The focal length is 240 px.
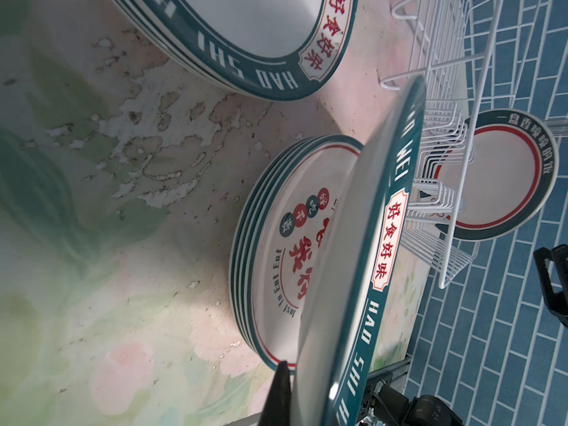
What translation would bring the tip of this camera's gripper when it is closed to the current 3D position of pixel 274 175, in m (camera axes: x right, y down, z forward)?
(-0.010, -0.080, 0.071)

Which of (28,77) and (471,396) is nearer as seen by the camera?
(28,77)

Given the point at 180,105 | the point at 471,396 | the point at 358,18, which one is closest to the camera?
the point at 180,105

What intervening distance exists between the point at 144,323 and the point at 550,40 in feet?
2.781

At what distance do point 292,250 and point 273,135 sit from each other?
0.295ft

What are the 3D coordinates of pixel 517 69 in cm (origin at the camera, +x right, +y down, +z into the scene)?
(57.4, -32.7, 58.8)

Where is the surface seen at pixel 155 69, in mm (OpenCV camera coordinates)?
(-68, -72, 139)

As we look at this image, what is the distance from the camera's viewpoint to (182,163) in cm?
15.4

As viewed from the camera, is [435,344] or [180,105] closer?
[180,105]

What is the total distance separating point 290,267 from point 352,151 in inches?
4.28

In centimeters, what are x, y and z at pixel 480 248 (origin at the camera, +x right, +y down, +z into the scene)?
(59.4, 10.0, 68.4)

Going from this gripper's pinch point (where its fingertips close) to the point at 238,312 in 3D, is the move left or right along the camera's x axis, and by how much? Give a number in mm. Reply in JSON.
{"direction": "left", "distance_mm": 35}

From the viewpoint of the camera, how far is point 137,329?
0.147 metres

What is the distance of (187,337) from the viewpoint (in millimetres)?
171

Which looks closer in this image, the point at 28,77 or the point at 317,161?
the point at 28,77

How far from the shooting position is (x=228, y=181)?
0.177m

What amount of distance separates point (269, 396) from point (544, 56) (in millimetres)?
844

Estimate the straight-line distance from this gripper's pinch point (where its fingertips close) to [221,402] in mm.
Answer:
158

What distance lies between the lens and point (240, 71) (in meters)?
0.130

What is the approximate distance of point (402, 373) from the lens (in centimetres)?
67.3

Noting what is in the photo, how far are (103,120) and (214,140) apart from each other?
0.193ft

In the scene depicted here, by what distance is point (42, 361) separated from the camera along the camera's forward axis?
0.390 ft

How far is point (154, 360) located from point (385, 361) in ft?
1.833

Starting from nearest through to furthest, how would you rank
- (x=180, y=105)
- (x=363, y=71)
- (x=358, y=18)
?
(x=180, y=105) → (x=358, y=18) → (x=363, y=71)

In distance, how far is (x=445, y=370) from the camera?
65.5 centimetres

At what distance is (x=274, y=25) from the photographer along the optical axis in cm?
15.4

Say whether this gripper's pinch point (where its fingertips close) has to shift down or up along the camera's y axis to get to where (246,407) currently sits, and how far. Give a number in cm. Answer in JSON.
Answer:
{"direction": "down", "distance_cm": 12.0}
